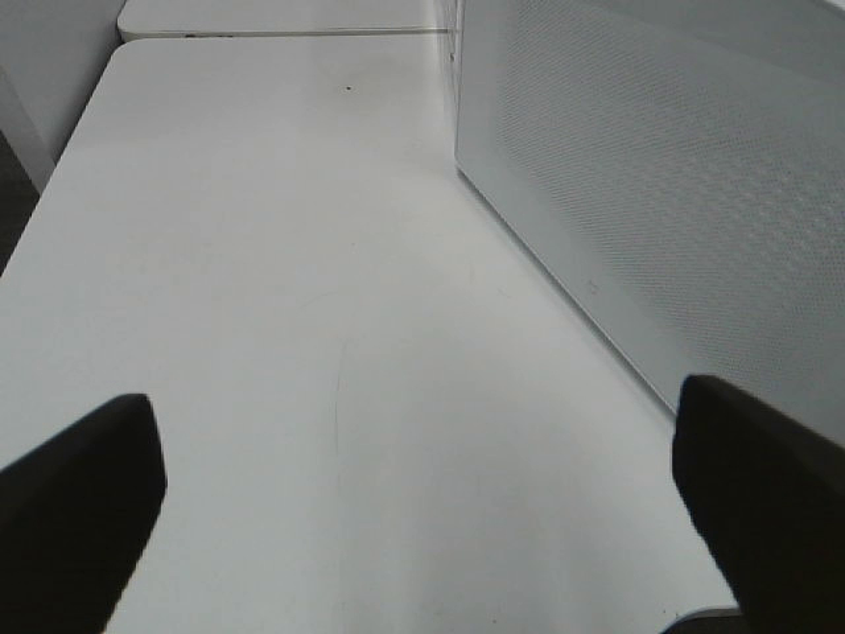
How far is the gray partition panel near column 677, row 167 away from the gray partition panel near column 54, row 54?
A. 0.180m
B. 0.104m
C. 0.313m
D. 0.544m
D.
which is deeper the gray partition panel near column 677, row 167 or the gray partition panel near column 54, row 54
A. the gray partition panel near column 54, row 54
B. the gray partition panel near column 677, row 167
A.
